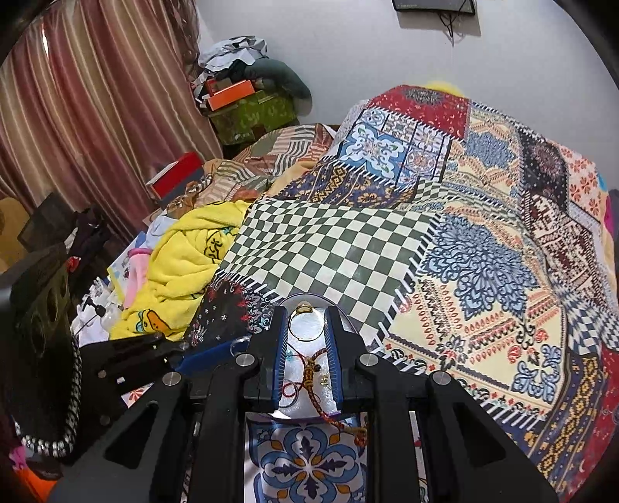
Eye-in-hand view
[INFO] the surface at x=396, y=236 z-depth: 20.5 centimeters
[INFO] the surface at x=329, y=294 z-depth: 20.6 centimeters
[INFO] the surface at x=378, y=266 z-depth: 19.9 centimeters
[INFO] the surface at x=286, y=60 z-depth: 117.7 centimeters
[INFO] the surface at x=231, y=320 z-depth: 22.6 centimeters
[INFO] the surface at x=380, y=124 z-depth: 43.3 centimeters
